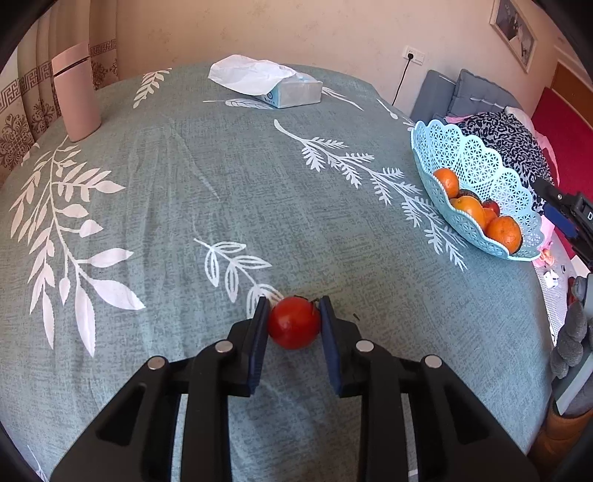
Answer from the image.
The pale blue lattice plastic basket vs the round red tomato, which is nearer the lens?
the round red tomato
What's the actual width across the round red tomato (cm)?
2.5 centimeters
What is the distance between the pale blue lattice plastic basket at (439, 146) and the tissue box at (299, 89), measured point to point (cm)?
21.9 centimeters
Tell me the distance from the camera to the tissue box. Give it in cm.
28.2 centimeters
